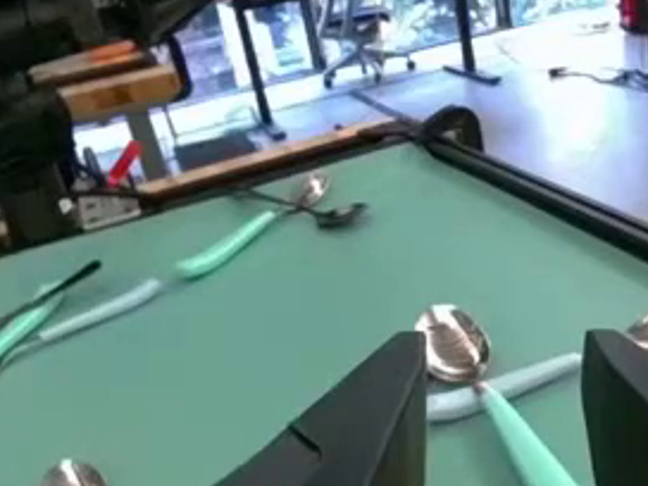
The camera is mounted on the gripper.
**Can you tell me which is farther away, the surface at (503, 144) or the surface at (622, 310)?**
The surface at (503, 144).

**Taking 1700 mm as the threshold, is the surface at (153, 203) beyond it from the camera? Yes or no?**
No.

**Can you see whether the surface at (237, 58) or the surface at (179, 310) is farther from the camera?**
The surface at (237, 58).

**Which would the camera see as farther away: the surface at (227, 351) or the surface at (227, 94)?**
The surface at (227, 94).

**What's the 3D distance the surface at (227, 351) to the surface at (227, 94)?**
3472 mm.

